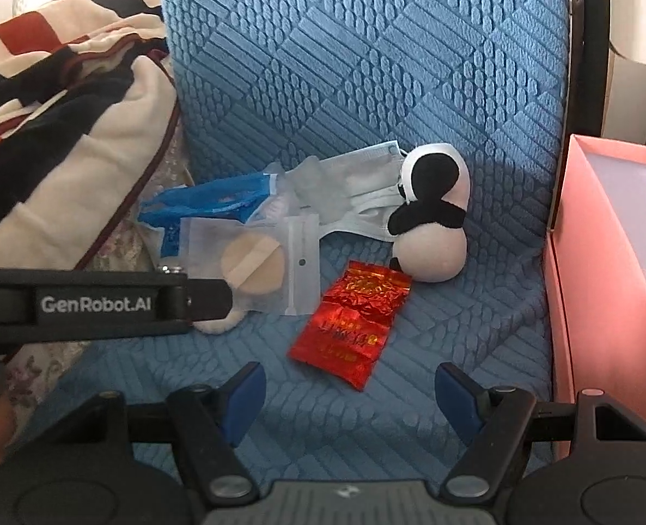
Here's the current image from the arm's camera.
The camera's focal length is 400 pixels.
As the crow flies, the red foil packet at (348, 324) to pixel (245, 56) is 0.256 m.
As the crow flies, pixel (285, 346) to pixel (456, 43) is 0.263 m.
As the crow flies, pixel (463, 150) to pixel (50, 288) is 0.302 m.
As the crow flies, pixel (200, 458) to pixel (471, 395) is 0.067 m.
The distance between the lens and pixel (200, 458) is 0.063 m.
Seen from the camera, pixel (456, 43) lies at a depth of 0.264 m.
